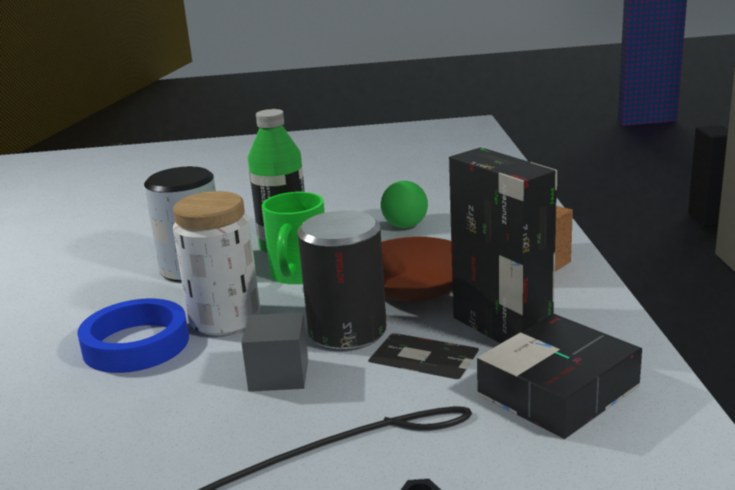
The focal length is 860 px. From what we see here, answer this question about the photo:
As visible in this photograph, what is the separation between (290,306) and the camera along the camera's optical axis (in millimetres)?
869

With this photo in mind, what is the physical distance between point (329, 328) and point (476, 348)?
13.2cm

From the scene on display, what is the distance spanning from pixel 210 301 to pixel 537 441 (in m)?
0.329

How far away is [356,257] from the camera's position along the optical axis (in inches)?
29.35

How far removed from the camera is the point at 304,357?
742 mm

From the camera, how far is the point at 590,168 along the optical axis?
3221 mm

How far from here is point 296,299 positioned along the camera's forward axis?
88.2cm

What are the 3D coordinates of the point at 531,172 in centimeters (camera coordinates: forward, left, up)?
(70.6, -13.4, 5.9)

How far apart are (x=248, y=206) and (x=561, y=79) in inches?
144.54

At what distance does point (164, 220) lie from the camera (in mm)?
908

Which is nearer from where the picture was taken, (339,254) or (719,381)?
(339,254)

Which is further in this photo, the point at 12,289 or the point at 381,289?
the point at 12,289

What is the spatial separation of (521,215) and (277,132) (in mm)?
350

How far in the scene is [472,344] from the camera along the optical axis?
77.9 cm

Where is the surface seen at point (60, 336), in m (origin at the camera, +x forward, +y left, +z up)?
(0.843, 0.299, -0.089)

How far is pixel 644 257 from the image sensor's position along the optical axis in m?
2.486

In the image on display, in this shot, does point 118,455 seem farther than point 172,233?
No

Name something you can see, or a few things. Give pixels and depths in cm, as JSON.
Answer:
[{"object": "cube", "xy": [275, 351], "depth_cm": 71.5}, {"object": "card", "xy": [424, 355], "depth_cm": 76.4}]
